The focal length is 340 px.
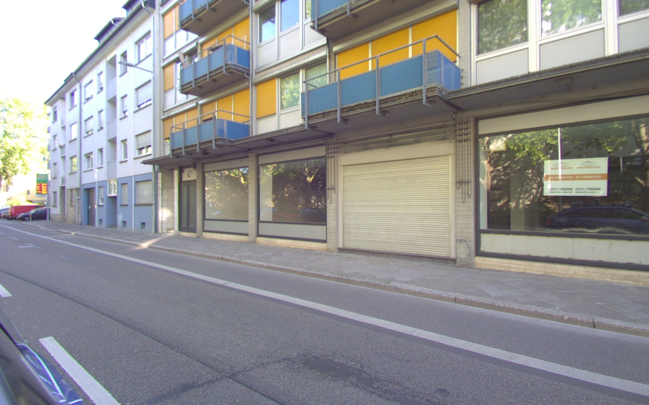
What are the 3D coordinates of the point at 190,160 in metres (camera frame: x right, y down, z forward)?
(-6.23, -1.92, 15.92)

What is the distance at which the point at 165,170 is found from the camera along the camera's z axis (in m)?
18.5

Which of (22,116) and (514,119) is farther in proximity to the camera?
(22,116)

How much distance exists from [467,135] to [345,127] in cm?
324

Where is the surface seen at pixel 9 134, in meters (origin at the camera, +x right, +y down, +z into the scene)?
(-65.68, -13.95, 70.96)

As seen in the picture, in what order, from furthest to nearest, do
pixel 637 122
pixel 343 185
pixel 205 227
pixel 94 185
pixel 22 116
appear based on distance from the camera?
pixel 22 116 > pixel 94 185 > pixel 205 227 > pixel 343 185 > pixel 637 122

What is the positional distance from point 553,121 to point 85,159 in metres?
32.5

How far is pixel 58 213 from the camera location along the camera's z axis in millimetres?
33999

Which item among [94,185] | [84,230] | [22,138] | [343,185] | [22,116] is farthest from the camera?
[22,116]

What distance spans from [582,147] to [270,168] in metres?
11.0

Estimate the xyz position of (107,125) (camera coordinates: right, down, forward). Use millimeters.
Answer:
(-15623, -5419, 24567)

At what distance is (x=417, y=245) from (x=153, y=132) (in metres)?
15.8

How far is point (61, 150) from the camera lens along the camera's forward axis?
3375 cm

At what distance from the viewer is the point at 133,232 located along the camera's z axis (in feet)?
68.4

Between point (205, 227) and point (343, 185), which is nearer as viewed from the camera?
point (343, 185)

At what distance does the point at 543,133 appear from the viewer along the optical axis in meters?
7.54

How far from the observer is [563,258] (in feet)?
22.5

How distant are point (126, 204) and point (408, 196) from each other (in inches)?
781

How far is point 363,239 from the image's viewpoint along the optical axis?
9906 millimetres

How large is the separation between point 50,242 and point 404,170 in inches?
677

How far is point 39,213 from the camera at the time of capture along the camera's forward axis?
43.7 meters

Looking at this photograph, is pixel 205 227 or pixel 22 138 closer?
pixel 205 227

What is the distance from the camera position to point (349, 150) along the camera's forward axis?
1026 cm
